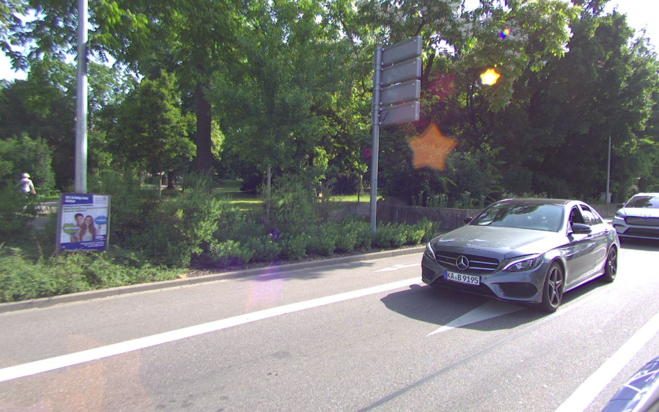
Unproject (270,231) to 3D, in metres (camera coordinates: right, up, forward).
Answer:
(-1.31, -0.53, 8.67)

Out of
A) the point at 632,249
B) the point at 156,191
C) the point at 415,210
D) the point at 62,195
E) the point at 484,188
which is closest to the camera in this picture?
the point at 62,195

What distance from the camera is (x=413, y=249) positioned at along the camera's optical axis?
1003 cm

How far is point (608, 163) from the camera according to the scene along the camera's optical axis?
28659 mm

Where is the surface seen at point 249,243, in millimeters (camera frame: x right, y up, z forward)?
(-1547, -685, 7612)

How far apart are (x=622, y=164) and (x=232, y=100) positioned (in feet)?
97.7

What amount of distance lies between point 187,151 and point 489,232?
82.8 feet

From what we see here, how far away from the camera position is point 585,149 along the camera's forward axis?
25.8m

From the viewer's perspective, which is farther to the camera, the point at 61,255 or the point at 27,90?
the point at 27,90

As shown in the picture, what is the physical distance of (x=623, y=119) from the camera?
2227 cm

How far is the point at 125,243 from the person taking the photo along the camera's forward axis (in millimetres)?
7139

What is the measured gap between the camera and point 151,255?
6.93 meters

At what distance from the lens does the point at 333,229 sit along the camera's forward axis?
9.27 metres

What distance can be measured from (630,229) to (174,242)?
1330cm

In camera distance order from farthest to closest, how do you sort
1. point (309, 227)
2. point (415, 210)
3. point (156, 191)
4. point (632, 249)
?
point (415, 210)
point (632, 249)
point (309, 227)
point (156, 191)

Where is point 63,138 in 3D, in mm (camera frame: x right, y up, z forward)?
(-22638, 5499, 32774)

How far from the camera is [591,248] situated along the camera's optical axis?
6.03 metres

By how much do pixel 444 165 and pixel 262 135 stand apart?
8.31 m

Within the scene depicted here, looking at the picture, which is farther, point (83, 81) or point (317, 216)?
point (317, 216)

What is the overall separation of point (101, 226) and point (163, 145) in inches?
881

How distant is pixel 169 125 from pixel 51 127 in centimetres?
1685

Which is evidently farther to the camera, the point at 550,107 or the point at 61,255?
the point at 550,107

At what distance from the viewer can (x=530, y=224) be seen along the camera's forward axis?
7171 mm
